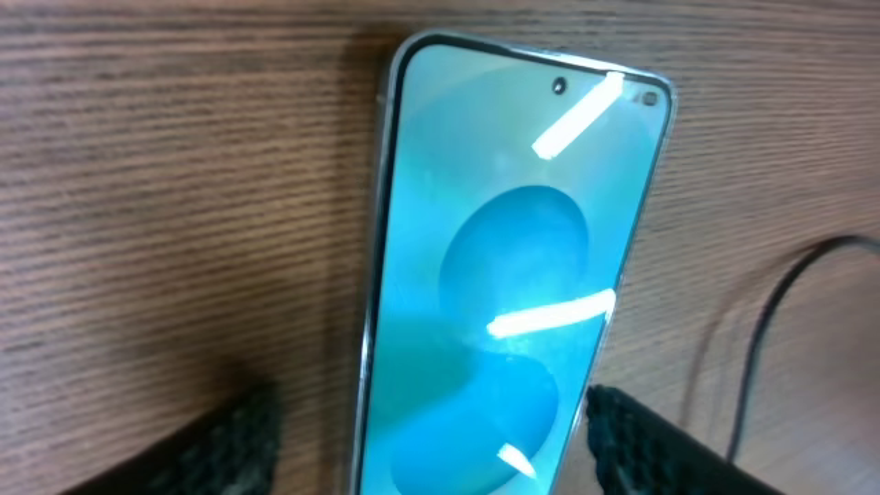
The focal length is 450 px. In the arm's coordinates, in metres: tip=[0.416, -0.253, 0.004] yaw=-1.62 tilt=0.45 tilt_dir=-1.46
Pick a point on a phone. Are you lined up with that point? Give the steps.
Phone: pixel (524, 128)
Spot straight below the gripper: (419, 382)
Offset right in the image ~ 0.023 m
Offset up in the image ~ 0.056 m
Image right, in the arm's axes = (cos(yaw), sin(yaw)) = (cos(-1.62), sin(-1.62)) = (-0.049, -0.999)
Image up, in the arm's axes = (-sin(yaw), cos(yaw)) = (0.999, -0.049)
Move = offset right * image right + offset up * image up = 0.023 * (-0.049, -0.999) + 0.056 * (0.999, -0.049) = (0.055, -0.026) m
Target = tip + move = (0.416, -0.253) + (0.055, -0.026) = (0.471, -0.279) m
Length of the move = sqrt(0.055**2 + (-0.026)**2) = 0.061 m
Lined up (within 0.02 m)? 0.061 >= 0.02, so no
